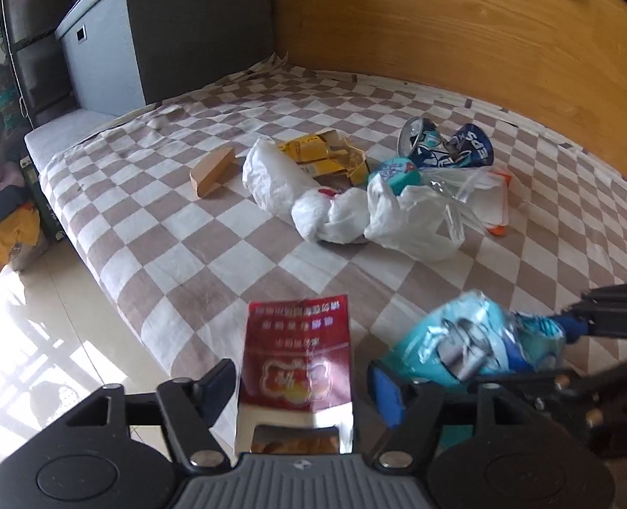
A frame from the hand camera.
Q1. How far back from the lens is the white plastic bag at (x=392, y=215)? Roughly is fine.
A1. 0.19 m.

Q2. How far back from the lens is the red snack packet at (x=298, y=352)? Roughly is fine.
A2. 0.14 m.

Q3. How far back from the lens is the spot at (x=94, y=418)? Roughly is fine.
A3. 0.07 m.

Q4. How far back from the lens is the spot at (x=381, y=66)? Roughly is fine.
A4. 0.57 m.

